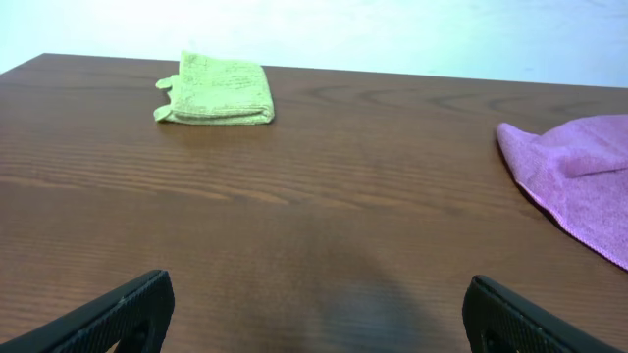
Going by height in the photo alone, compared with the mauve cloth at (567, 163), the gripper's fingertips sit lower.
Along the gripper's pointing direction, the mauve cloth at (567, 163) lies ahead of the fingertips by 286 mm.
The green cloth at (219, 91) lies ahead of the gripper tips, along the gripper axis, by 370 mm.
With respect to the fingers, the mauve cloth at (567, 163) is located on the right.
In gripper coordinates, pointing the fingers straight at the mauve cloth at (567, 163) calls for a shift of 309 mm right and 83 mm down.
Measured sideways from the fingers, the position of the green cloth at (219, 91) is 133 mm left.
